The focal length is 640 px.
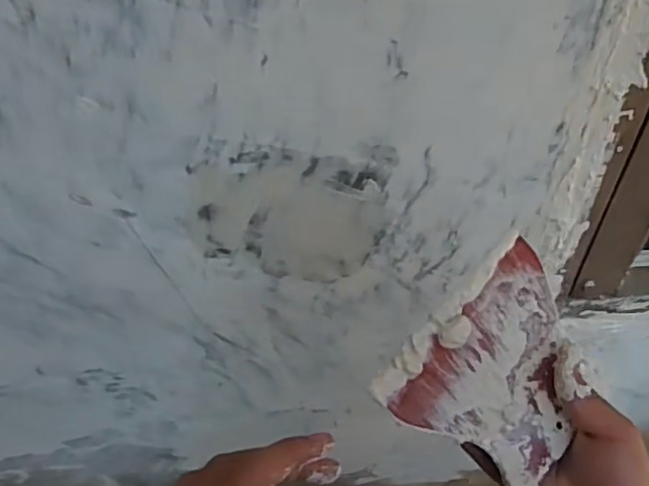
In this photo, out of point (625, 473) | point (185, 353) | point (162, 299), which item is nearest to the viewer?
point (625, 473)

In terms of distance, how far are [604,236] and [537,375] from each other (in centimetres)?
30.4

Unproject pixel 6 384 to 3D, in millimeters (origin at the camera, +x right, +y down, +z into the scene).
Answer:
(-322, 157, 727)

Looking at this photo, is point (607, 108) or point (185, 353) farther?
point (185, 353)

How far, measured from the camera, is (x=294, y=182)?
512 mm

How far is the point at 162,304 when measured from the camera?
2.056 feet

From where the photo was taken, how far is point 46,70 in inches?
17.27

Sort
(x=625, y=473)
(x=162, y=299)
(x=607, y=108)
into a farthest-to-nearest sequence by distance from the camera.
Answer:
(x=162, y=299) > (x=607, y=108) > (x=625, y=473)

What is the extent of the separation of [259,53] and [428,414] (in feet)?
0.809

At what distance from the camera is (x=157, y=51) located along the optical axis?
0.429m

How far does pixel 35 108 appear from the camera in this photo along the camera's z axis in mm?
459

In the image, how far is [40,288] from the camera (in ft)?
1.990

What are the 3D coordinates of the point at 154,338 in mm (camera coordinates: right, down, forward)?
(-161, 102, 671)

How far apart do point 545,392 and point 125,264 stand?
0.385 meters

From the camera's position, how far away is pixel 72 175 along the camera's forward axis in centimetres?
50.4

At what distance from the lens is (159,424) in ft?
2.748

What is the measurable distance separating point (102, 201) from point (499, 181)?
0.981 feet

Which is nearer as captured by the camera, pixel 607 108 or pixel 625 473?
pixel 625 473

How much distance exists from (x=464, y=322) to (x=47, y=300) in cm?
43.2

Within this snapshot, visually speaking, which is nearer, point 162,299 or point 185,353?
point 162,299

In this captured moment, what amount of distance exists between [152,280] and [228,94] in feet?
0.696

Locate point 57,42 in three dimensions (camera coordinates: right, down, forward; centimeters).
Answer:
(-14.2, -10.5, 42.5)

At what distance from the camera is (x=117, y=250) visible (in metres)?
0.570
